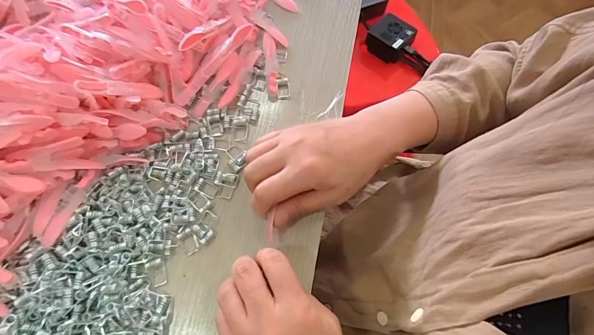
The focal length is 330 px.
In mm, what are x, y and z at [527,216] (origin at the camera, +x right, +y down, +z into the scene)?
(131, 28, 197)

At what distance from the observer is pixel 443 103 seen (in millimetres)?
313

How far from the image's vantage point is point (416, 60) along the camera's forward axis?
0.687m

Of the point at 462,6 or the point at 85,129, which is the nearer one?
the point at 85,129

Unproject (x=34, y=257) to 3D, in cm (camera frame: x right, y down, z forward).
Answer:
(-21.8, 7.5, 26.3)

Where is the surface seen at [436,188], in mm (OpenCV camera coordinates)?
(119, 18, 290)

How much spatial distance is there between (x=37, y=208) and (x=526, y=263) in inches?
14.31

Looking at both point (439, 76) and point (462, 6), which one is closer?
point (439, 76)

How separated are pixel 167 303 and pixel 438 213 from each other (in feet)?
0.753

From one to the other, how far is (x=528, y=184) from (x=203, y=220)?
0.816 ft

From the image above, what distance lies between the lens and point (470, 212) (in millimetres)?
224

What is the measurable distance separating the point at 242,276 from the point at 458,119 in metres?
0.244

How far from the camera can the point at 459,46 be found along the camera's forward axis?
1.433 m

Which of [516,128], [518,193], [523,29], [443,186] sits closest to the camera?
[518,193]

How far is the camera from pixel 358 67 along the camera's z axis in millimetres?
742

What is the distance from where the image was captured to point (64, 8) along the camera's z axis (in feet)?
1.150

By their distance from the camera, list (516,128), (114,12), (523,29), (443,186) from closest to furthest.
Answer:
(516,128)
(443,186)
(114,12)
(523,29)

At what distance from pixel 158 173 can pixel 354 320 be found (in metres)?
0.235

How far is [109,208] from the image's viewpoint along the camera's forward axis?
29.5 cm

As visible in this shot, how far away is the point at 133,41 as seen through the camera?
314 mm

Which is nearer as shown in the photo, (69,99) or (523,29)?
(69,99)

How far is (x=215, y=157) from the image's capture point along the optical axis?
320 millimetres

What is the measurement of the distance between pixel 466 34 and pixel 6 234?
1626 millimetres
